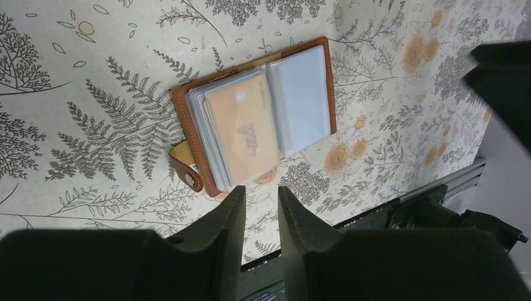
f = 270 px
[request] Report the depth value at the gold card at 238,103. Measure in centimetres. Reply in plain English.
[reply] The depth of the gold card at 238,103 is 21.4 cm.
[request] Is the breadth of the card holder at 257,110 smaller than 4 cm? True or false?
[reply] false
[request] distance from camera to the card holder at 257,110, in centimetres? Reply in plain English.
[reply] From the viewpoint of this photo, the card holder at 257,110 is 22.7 cm away.
